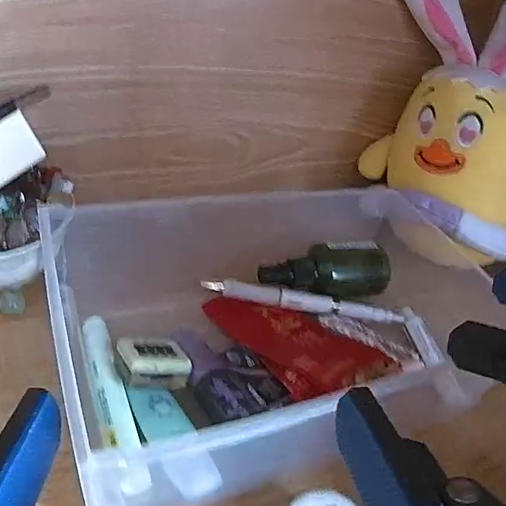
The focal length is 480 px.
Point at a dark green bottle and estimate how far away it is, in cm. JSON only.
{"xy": [330, 268], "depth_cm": 31.3}
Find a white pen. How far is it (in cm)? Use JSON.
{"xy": [300, 301], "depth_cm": 30.9}
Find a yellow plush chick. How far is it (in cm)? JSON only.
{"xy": [470, 160], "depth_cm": 32.2}
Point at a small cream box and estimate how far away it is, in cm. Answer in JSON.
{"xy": [151, 360], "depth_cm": 23.5}
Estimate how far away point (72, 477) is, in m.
0.214
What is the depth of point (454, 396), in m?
0.237
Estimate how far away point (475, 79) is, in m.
0.322
